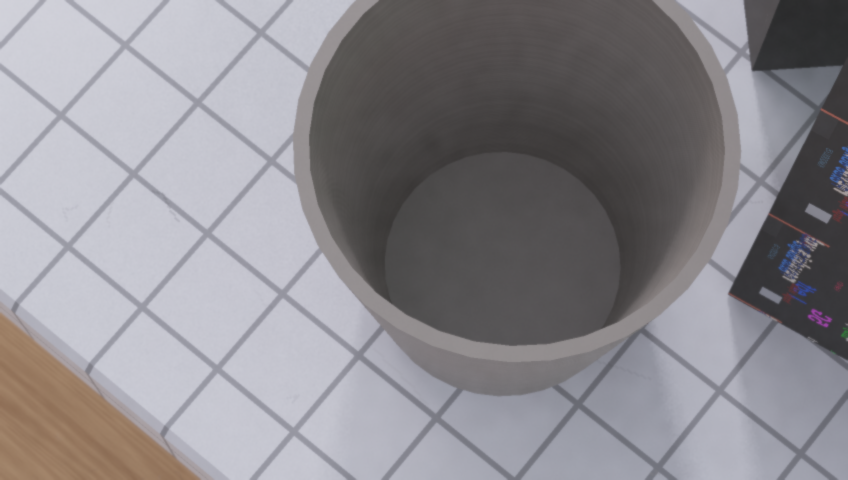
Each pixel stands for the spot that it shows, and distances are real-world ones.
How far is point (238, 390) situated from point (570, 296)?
0.076 metres

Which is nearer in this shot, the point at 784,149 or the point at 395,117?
the point at 395,117

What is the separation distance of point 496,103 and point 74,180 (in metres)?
0.099

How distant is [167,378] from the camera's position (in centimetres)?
48.3

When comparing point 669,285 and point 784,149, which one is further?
point 784,149

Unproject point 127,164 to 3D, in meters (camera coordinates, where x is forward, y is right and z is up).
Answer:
(0.497, -0.067, 0.017)

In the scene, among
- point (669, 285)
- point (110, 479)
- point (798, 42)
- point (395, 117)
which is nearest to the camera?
point (669, 285)

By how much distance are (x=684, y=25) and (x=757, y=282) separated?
0.254 feet

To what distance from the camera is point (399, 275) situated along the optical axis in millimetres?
486

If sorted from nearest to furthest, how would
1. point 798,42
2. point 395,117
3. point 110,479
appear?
point 395,117
point 798,42
point 110,479

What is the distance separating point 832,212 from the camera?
1.344 feet

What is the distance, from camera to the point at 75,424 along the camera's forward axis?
134.6 centimetres

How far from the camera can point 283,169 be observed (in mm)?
497

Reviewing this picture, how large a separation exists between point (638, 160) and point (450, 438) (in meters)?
0.074

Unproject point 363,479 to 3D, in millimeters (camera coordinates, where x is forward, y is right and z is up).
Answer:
(477, -13, -52)

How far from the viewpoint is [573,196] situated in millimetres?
491

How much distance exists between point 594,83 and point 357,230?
0.189 ft

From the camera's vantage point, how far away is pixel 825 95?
1.645 ft

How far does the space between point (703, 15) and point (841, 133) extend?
0.136m

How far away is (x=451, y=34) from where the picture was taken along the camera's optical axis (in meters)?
0.442

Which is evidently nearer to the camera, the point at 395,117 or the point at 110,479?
the point at 395,117

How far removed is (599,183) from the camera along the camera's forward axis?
0.485m

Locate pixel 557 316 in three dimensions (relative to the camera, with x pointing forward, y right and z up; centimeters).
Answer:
(48.3, 2.9, -1.7)
